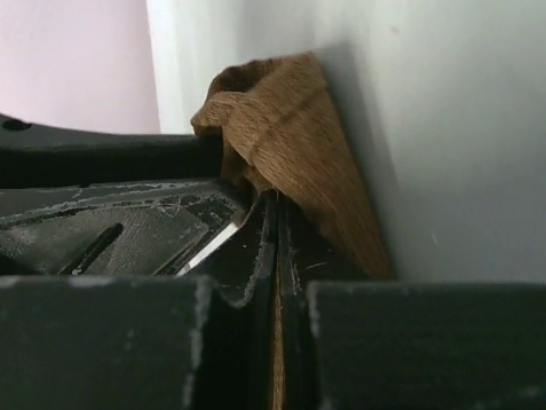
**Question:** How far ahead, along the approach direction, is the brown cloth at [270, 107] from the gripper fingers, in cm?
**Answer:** 0.8 centimeters

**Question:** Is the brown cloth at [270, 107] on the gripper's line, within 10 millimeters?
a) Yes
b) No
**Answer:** b) No

